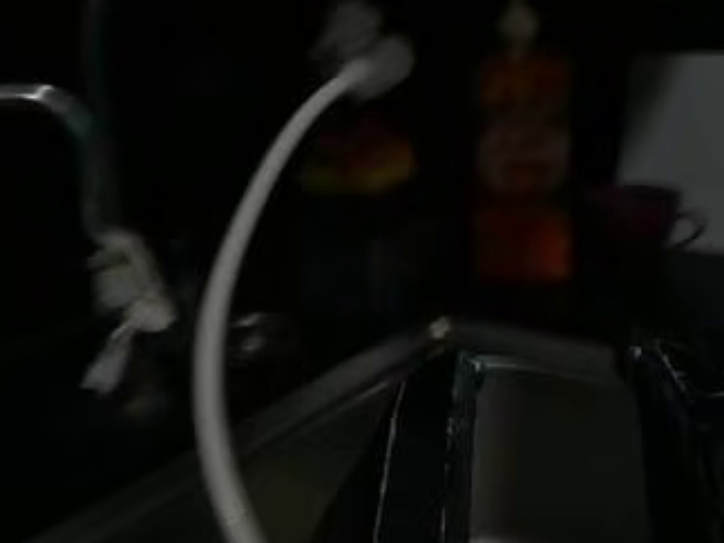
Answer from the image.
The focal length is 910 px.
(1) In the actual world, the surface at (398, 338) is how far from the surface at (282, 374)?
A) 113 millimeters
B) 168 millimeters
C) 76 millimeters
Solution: A) 113 millimeters
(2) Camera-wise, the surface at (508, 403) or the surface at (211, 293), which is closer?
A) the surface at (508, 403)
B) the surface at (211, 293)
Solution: B) the surface at (211, 293)
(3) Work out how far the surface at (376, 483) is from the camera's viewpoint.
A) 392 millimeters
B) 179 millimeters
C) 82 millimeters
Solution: C) 82 millimeters
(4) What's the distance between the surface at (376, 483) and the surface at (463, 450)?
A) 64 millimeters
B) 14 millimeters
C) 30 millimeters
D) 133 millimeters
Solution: B) 14 millimeters
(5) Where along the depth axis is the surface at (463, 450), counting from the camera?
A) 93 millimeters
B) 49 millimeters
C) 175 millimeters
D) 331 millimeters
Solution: A) 93 millimeters
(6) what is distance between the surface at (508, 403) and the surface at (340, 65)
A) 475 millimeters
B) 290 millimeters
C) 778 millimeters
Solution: B) 290 millimeters
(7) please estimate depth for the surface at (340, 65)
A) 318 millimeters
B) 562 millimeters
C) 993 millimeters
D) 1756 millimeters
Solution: B) 562 millimeters
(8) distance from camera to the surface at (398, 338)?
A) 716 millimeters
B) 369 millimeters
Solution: A) 716 millimeters
